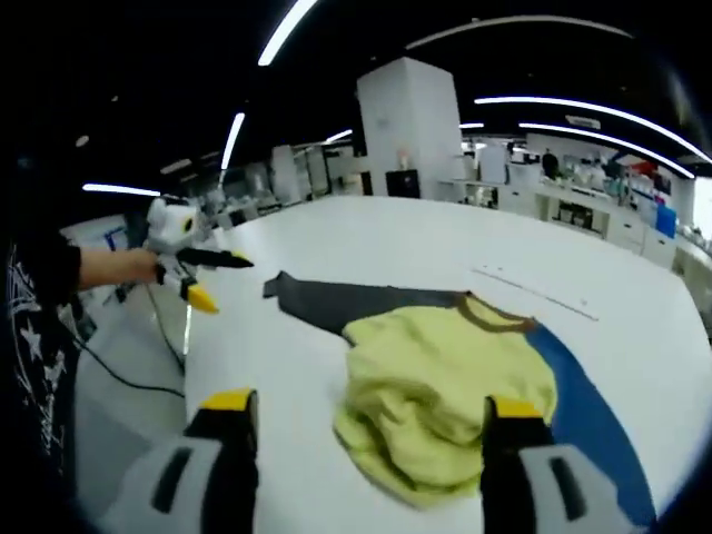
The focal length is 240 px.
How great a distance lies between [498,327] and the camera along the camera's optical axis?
0.294 m

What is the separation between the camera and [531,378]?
0.201 m

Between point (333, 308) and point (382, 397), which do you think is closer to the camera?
point (382, 397)

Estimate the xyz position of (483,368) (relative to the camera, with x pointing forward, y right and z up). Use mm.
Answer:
(240, 137, -96)

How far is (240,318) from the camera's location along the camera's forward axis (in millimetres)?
411

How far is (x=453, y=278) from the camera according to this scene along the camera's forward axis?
442mm

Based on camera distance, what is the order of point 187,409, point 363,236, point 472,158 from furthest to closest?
point 472,158 > point 363,236 > point 187,409

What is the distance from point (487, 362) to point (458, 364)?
0.038 meters

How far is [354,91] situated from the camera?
2694mm

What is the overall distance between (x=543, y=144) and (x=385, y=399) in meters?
7.246

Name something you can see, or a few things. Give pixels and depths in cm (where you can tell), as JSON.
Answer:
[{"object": "blue strip", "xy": [595, 417]}, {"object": "cable", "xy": [119, 378]}, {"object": "garment", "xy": [445, 384]}, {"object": "black strip", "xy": [356, 304], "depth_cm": 40.5}]

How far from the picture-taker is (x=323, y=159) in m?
5.503

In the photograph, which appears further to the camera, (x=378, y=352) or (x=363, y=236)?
(x=363, y=236)

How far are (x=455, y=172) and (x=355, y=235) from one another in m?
2.199

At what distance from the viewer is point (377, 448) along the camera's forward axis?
181mm

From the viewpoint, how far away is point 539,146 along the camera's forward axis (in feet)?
13.672

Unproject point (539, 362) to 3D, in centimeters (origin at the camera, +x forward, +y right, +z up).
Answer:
(21.6, 20.8, -9.0)

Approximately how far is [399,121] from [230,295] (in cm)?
292.5
